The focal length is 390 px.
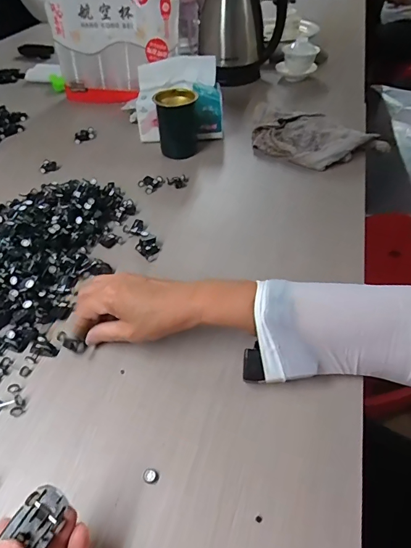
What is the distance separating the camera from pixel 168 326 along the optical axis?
1.243 feet

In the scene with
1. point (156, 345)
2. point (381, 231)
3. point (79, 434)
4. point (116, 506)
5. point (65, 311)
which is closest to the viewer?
point (116, 506)

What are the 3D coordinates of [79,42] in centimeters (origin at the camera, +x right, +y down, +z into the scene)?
(-27.4, -50.3, 84.9)

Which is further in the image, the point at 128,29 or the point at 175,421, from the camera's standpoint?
the point at 128,29

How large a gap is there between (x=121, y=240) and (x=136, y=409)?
0.25 meters

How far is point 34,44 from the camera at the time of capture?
3.859ft

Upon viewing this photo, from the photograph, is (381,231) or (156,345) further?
(381,231)

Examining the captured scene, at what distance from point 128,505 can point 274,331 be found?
0.640ft

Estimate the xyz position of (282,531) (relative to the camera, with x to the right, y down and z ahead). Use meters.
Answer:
(0.064, 0.216, 0.328)

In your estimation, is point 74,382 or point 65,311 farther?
point 65,311

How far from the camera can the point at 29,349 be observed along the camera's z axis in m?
0.42

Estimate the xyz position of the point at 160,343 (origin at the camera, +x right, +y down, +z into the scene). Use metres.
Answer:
(-0.048, 0.073, 0.412)

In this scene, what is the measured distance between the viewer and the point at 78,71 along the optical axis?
35.43 inches

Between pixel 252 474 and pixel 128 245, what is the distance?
33.2cm

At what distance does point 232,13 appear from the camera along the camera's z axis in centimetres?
91.1

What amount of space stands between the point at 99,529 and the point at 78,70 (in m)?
0.91

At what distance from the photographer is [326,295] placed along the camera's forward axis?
0.38 meters

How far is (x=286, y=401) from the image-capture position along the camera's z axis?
15.11 inches

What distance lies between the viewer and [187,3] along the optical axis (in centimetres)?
97.0

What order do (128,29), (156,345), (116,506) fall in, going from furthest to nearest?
(128,29), (156,345), (116,506)

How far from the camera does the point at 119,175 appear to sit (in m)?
0.67

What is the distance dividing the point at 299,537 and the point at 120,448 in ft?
0.56

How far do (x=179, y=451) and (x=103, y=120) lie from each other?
729mm
